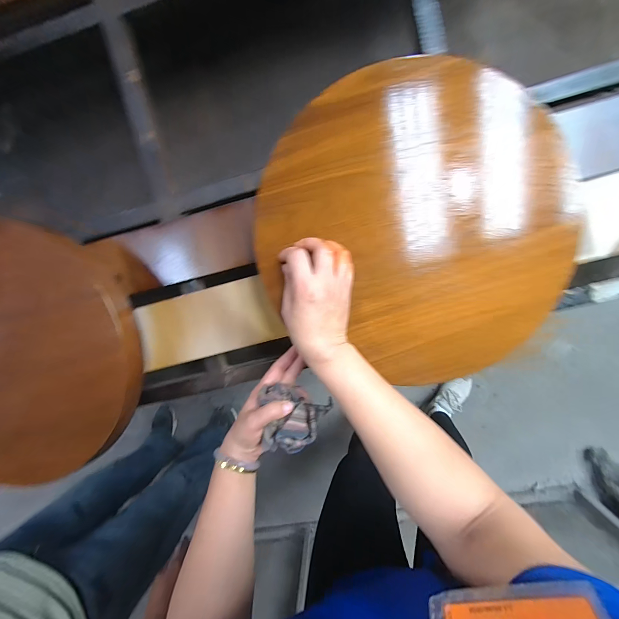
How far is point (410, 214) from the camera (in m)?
0.362
